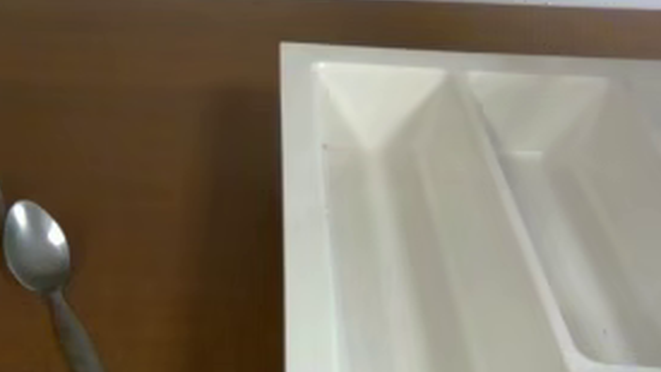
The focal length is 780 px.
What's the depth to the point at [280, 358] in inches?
Around 12.6 in.
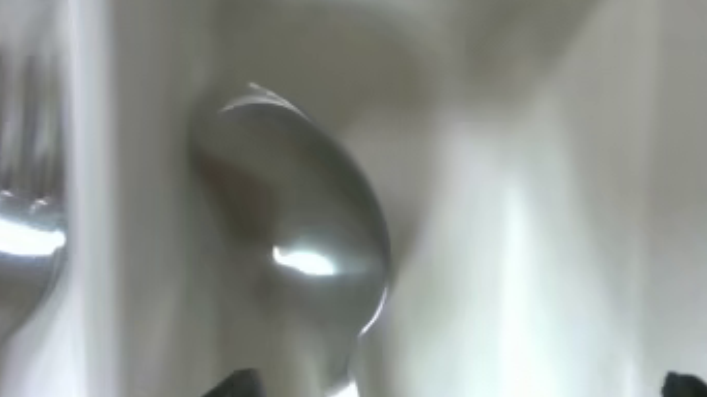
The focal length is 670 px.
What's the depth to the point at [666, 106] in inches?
Around 5.0 in.
